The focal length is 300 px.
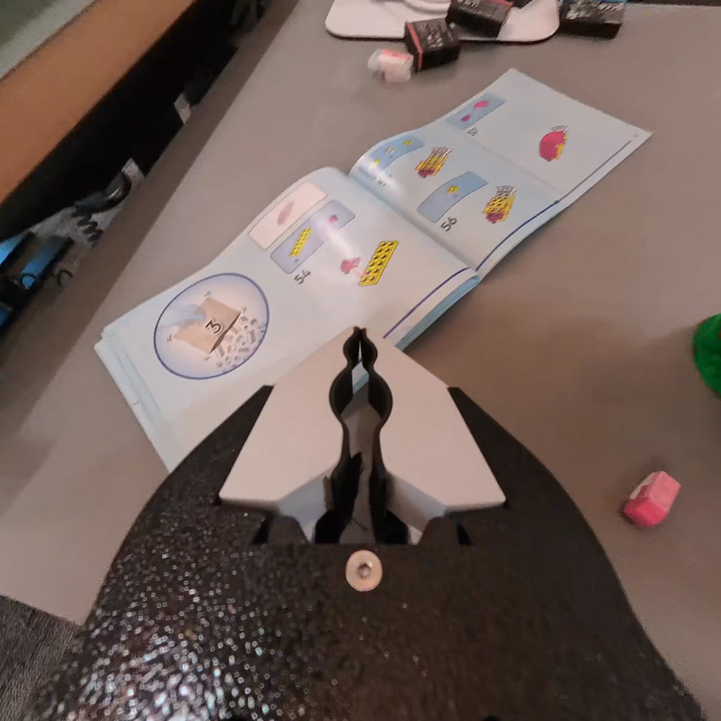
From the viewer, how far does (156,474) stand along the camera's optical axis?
0.496 feet

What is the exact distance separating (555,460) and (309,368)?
0.126 metres

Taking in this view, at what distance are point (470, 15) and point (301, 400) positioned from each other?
383 mm

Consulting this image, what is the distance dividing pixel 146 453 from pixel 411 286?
0.163 metres

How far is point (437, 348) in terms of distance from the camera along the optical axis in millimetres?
170

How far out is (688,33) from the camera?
0.901 feet

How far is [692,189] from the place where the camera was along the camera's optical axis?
0.205 meters

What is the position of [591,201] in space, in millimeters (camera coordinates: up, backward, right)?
(108, -205, 157)

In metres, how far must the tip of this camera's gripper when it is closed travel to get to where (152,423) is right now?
0.120

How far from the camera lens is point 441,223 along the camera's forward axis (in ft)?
0.633

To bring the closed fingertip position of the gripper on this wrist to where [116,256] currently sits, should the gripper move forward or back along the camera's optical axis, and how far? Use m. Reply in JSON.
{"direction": "forward", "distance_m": 0.055}

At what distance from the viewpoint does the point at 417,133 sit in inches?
9.15

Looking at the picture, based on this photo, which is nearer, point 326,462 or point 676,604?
point 326,462

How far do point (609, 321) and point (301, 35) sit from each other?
1.299 ft

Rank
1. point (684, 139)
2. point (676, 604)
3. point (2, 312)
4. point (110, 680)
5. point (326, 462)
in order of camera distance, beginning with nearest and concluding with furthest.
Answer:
1. point (110, 680)
2. point (326, 462)
3. point (676, 604)
4. point (684, 139)
5. point (2, 312)

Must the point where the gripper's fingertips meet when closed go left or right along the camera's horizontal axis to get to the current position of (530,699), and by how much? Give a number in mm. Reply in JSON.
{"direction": "right", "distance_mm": 21}

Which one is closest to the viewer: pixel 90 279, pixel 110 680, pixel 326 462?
pixel 110 680

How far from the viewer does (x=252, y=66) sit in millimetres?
292

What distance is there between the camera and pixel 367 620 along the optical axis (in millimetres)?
44

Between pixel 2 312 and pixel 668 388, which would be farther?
pixel 2 312

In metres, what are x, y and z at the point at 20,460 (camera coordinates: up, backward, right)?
(-0.052, -0.157, -0.176)

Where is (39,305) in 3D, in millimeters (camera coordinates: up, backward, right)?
(181, -999, -1059)

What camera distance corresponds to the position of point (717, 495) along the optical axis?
5.32 inches

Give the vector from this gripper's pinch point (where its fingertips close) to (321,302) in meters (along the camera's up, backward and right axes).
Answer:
(0.018, -0.022, -0.023)

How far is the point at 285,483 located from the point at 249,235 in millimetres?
180

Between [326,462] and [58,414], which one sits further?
[58,414]

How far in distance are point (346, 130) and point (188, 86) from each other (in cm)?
18.8
